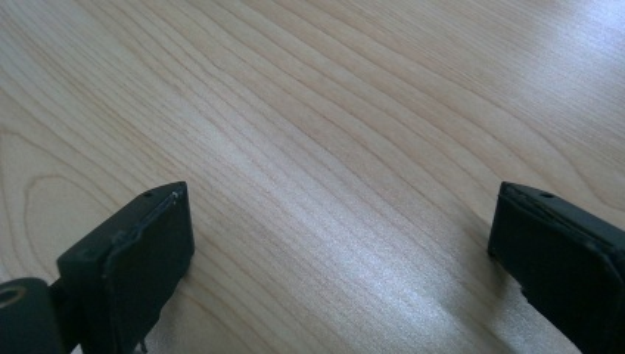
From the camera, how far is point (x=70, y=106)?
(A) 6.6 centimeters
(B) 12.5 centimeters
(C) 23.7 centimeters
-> B
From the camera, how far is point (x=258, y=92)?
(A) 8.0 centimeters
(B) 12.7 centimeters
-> B
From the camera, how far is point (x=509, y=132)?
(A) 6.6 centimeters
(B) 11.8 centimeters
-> B
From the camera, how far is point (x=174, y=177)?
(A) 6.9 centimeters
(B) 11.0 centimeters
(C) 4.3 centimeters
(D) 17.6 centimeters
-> B
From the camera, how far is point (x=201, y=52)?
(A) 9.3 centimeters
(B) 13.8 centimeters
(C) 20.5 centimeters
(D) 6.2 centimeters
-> B
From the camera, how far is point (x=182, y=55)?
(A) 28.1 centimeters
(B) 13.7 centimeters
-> B
